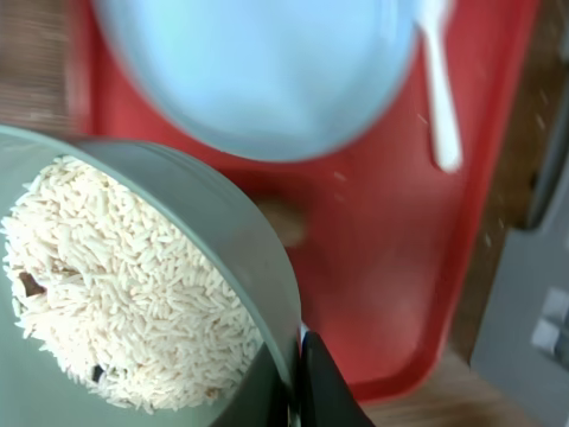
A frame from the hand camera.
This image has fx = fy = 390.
depth reading for the spot at pixel (2, 76):
21.0 centimetres
range to the spot at pixel (260, 178):
26.6 centimetres
farther of the spot at pixel (470, 88) and the spot at pixel (523, 233):
the spot at pixel (523, 233)
